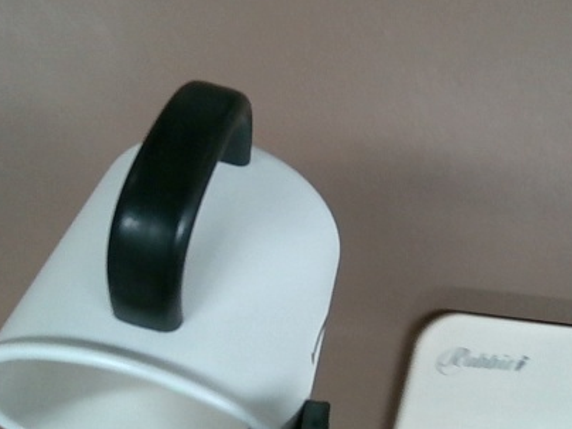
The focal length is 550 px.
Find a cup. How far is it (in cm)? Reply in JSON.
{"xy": [164, 337], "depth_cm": 12.1}
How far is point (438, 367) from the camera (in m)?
0.488
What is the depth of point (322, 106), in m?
0.413
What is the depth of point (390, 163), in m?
0.435
